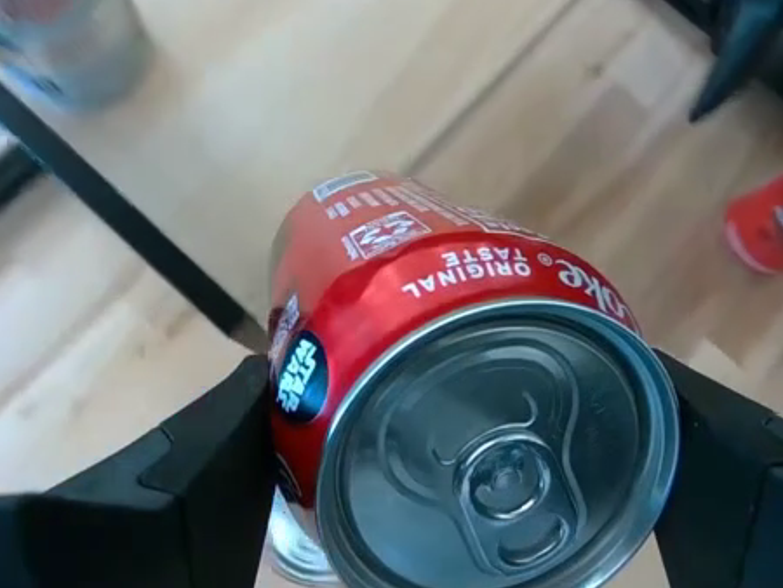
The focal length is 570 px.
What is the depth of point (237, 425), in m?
0.076
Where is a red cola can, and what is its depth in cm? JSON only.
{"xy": [474, 402], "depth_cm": 7.8}
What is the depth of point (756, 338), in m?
0.397
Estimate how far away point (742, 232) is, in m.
0.386
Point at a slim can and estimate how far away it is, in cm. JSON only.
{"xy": [53, 20], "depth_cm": 17.9}
